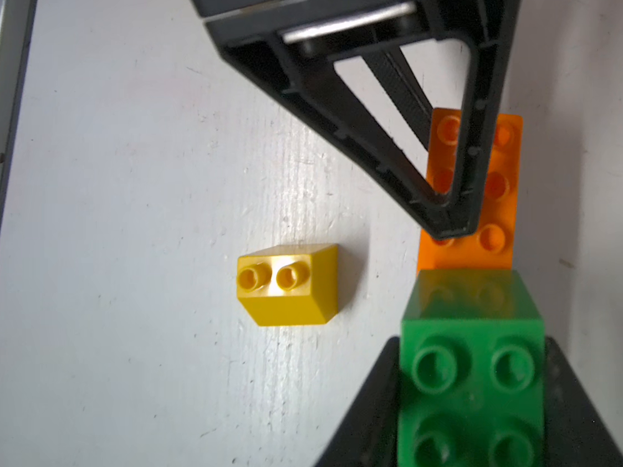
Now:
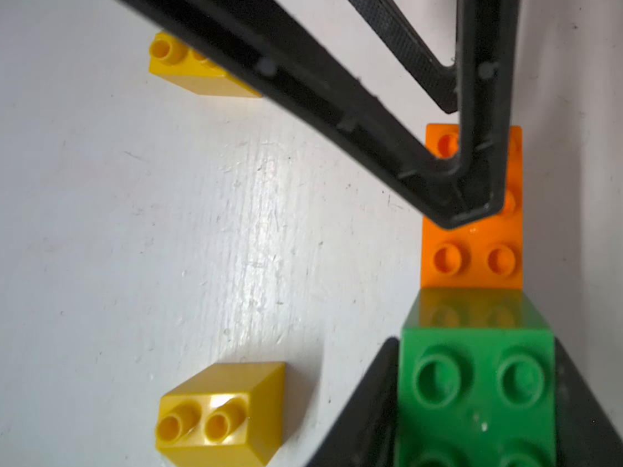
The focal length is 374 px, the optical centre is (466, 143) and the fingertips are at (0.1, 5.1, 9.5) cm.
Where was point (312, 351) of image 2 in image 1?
[360, 234]
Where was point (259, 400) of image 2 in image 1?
[318, 265]
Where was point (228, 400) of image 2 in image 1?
[293, 261]
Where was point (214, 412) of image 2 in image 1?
[283, 267]
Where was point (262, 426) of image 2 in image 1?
[322, 288]
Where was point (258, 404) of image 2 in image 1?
[318, 268]
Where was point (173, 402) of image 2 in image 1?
[248, 262]
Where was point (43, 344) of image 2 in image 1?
[134, 230]
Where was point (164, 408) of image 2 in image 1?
[242, 265]
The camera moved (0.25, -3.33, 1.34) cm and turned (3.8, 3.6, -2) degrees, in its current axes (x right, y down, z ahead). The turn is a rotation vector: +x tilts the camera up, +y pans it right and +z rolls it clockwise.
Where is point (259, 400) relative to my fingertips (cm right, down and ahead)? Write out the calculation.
Same point in image 1: (318, 265)
Lens distortion: small
With the camera's turn undone = (318, 265) rotated by (-3.8, -3.6, 2) degrees = (281, 291)
Parallax in y = 291 - 400 = -109 px
Pixels from centre = 291 - 143 = 148 px
Depth = (focal length * move down - pixels from centre * move ahead) / parallax = (374 * (-3.33) - 148 * 1.34) / (-109) = (-1245.42 - 198.32) / (-109) = -1443.74 / (-109) = 13.2 cm
Right of the camera ≈ -7.3 cm
Down from the camera ≈ 8.5 cm
From the fingertips = (right, down, depth) - fingertips = (-7.3, 8.5, 13.2) - (0.1, 5.1, 9.5) = (-7.4, 3.4, 3.7) cm
Between the fingers? no
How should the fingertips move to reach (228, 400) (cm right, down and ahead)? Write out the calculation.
Same point in image 1: (293, 261)
Lens distortion: small
With the camera's turn undone = (293, 261) rotated by (-3.8, -3.6, 2) degrees = (254, 286)
Parallax in y = 286 - 400 = -114 px
Pixels from centre = 286 - 143 = 143 px
Depth = (focal length * move down - pixels from centre * move ahead) / parallax = (374 * (-3.33) - 143 * 1.34) / (-114) = (-1245.42 - 191.62) / (-114) = -1437.04 / (-114) = 12.6 cm
Right of the camera ≈ -8.1 cm
Down from the camera ≈ 8.1 cm
From the fingertips = (right, down, depth) - fingertips = (-8.1, 8.1, 12.6) - (0.1, 5.1, 9.5) = (-8.2, 3.0, 3.1) cm
Between the fingers? no
